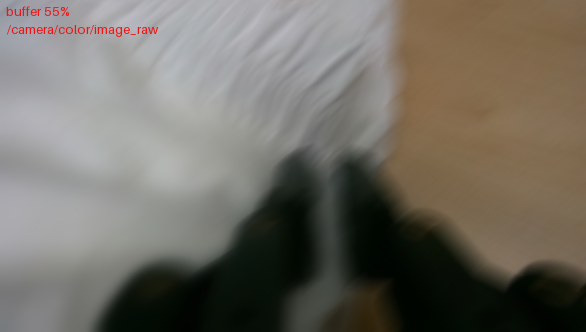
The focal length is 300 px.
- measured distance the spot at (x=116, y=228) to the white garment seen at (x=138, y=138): 4 cm
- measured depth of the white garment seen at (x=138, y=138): 12 cm
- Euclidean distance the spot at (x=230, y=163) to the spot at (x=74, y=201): 6 cm
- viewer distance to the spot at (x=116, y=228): 10 cm
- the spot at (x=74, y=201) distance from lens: 11 cm
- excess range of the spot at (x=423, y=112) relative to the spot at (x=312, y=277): 5 cm
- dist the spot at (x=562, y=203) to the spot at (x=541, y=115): 4 cm
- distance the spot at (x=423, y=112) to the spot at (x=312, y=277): 9 cm
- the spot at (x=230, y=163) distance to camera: 11 cm
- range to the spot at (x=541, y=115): 12 cm
